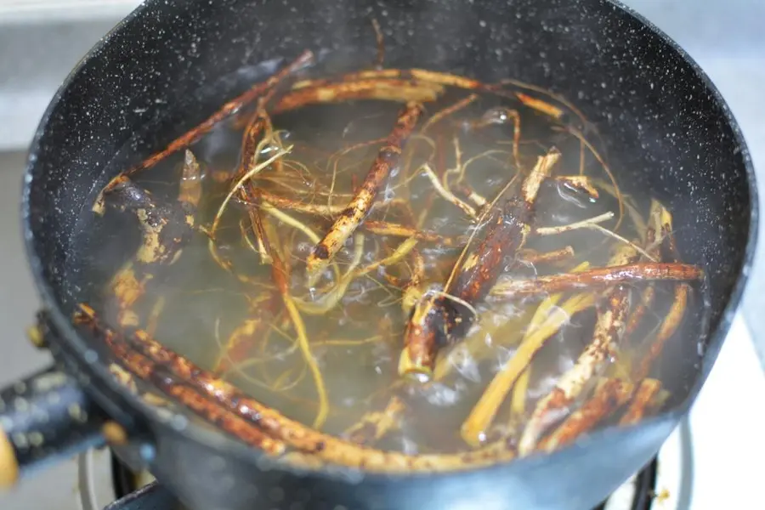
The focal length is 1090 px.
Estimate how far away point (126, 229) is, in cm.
33.9
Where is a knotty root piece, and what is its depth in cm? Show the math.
Pixel: (262, 416)
Endpoints: (75, 321), (507, 461)
Apparent size = √((507 − 75)² + (461 − 321)²) = 454 px
Actual size ≈ 11.9 cm
Distance from the camera = focal length × actual size ÷ apparent size = 1090 × 11.9 ÷ 454 = 28.6 cm
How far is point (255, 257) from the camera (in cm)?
33.8
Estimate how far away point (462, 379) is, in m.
0.309
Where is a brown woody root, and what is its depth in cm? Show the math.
Pixel: (597, 280)
Endpoints: (491, 291), (699, 268)
Apparent size = √((699 − 491)² + (291 − 268)²) = 209 px
Actual size ≈ 6.2 cm
Distance from the camera = focal length × actual size ÷ apparent size = 1090 × 6.2 ÷ 209 = 32.3 cm
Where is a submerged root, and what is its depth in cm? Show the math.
Pixel: (364, 194)
Endpoints: (309, 284), (420, 105)
Apparent size = √((420 − 309)² + (284 − 105)²) = 211 px
Actual size ≈ 6.6 cm
Distance from the camera = focal length × actual size ÷ apparent size = 1090 × 6.6 ÷ 211 = 34.1 cm
